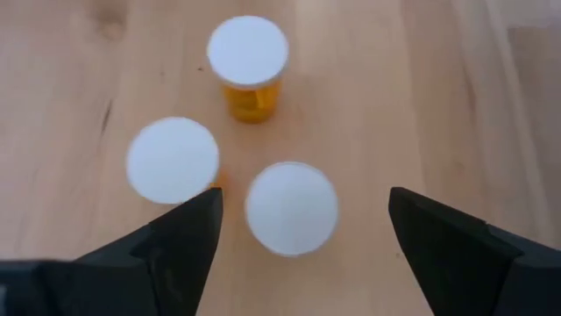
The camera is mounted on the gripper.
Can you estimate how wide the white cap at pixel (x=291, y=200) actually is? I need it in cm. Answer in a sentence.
The breadth of the white cap at pixel (x=291, y=200) is about 4.4 centimeters.
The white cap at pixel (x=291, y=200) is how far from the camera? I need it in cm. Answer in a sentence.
The distance between the camera and the white cap at pixel (x=291, y=200) comes out to 13.8 centimeters.
